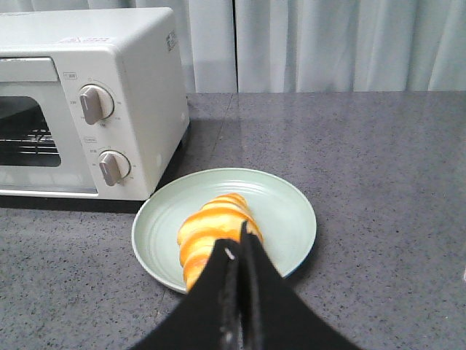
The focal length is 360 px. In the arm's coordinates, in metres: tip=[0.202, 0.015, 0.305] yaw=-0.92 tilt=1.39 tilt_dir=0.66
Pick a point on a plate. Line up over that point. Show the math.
Plate: pixel (291, 208)
Spot straight below the gripper: below the picture
Error right in the picture ≈ 0.052 m
Error up in the picture ≈ 0.248 m
Picture right, in the arm's axes = (cos(yaw), sin(yaw)) = (cos(-0.92), sin(-0.92)) = (0.606, -0.796)
Picture up, in the arm's axes = (-sin(yaw), cos(yaw)) = (0.796, 0.606)
Move = error right · picture right + error up · picture up = 0.052 · (0.606, -0.796) + 0.248 · (0.796, 0.606) = (0.229, 0.109) m
Target = tip + move = (0.202, 0.015) + (0.229, 0.109) = (0.431, 0.124) m
Length of the move = √(0.229² + 0.109²) = 0.254 m
Lined up before the move (within 0.02 m)? 0.254 ≥ 0.02, so no
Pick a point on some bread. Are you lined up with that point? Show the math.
Bread: pixel (212, 222)
Spot straight below the gripper: below the picture
Error right in the picture ≈ -0.032 m
Error up in the picture ≈ 0.173 m
Picture right, in the arm's axes = (cos(yaw), sin(yaw)) = (cos(-0.92), sin(-0.92)) = (0.606, -0.796)
Picture up, in the arm's axes = (-sin(yaw), cos(yaw)) = (0.796, 0.606)
Move = error right · picture right + error up · picture up = -0.032 · (0.606, -0.796) + 0.173 · (0.796, 0.606) = (0.118, 0.130) m
Target = tip + move = (0.202, 0.015) + (0.118, 0.130) = (0.320, 0.145) m
Length of the move = √(0.118² + 0.130²) = 0.176 m
Lined up (within 0.02 m)? 0.176 ≥ 0.02, so no
